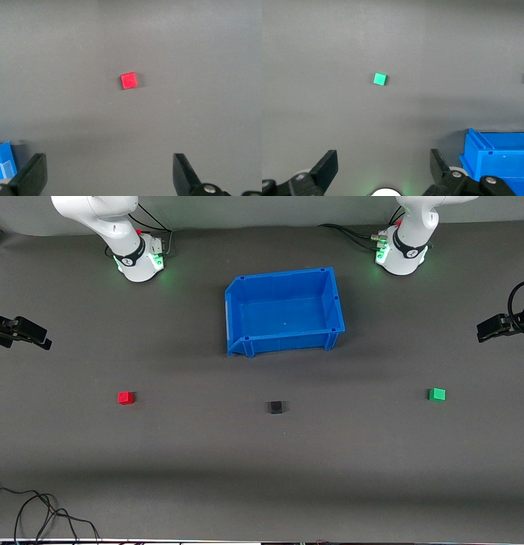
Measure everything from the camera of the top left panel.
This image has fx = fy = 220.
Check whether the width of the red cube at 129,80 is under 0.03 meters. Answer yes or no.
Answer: no
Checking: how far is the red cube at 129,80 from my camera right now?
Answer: approx. 58 centimeters
